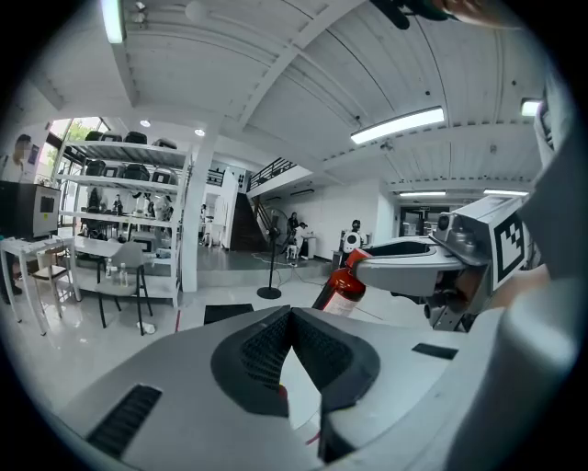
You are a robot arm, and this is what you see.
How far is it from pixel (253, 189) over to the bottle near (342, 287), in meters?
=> 7.07
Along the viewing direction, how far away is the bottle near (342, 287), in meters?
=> 0.15
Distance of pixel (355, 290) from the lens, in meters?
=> 0.14
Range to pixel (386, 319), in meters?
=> 1.68
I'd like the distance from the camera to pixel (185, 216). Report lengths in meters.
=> 1.71
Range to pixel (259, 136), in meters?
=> 2.25
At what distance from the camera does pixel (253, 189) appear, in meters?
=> 6.50
